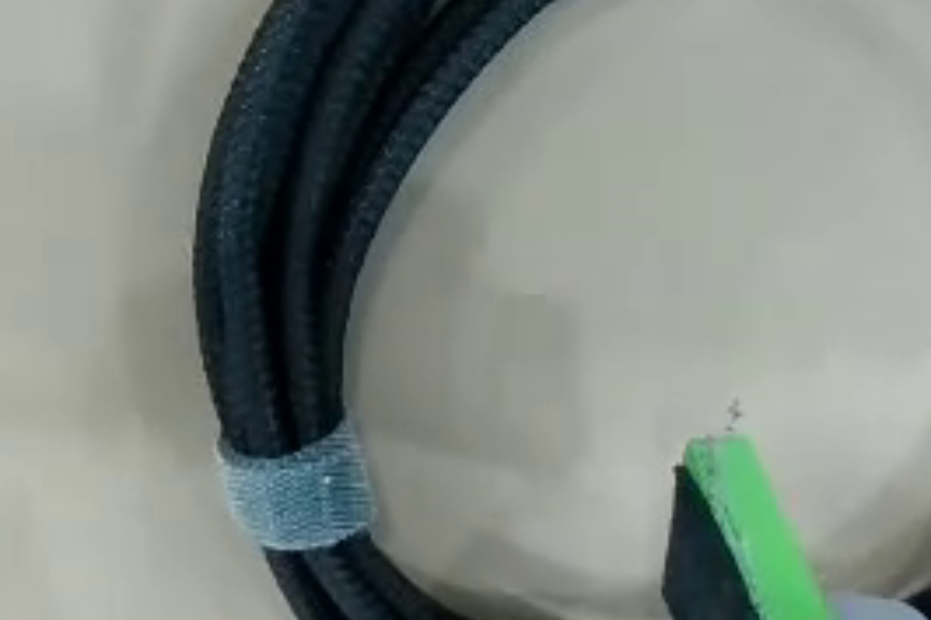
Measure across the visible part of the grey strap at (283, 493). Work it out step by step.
True span: about 1.7 cm
Edge pixels: (227, 505), (368, 477)
Span in the image = sqrt((368 - 227)^2 + (505 - 477)^2) = 144 px
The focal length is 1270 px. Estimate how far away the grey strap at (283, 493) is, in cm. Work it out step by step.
Depth = focal length * true span / span in the image = 1270 * 1.7 / 144 = 15.0 cm
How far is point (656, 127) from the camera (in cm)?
15.1
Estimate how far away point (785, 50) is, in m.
0.149
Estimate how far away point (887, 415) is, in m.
0.160
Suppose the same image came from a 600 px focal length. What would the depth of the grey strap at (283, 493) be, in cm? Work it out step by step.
Depth = focal length * true span / span in the image = 600 * 1.7 / 144 = 7.1 cm
